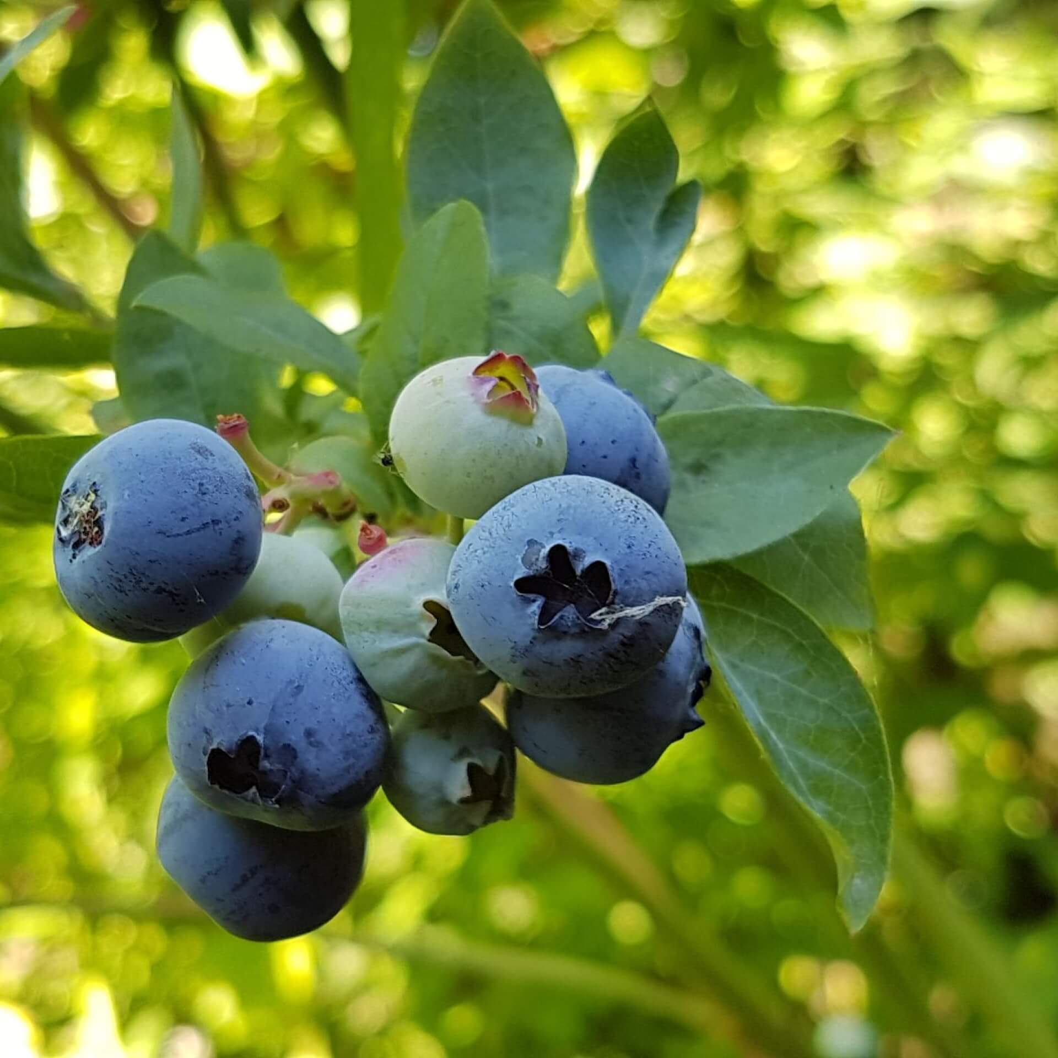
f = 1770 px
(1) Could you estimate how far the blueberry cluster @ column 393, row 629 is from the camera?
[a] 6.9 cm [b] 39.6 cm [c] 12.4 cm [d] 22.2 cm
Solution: c
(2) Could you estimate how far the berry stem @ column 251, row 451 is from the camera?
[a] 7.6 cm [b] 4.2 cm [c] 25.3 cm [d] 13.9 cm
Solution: d
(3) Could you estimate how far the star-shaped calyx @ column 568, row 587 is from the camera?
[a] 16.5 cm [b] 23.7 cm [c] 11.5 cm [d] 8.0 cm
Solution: c
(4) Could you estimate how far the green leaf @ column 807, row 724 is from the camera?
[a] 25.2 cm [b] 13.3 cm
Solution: b
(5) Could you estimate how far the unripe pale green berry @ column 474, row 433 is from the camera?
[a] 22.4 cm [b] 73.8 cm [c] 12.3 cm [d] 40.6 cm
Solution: c
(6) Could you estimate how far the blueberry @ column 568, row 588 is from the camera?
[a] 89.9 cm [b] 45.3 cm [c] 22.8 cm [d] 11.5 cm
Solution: d
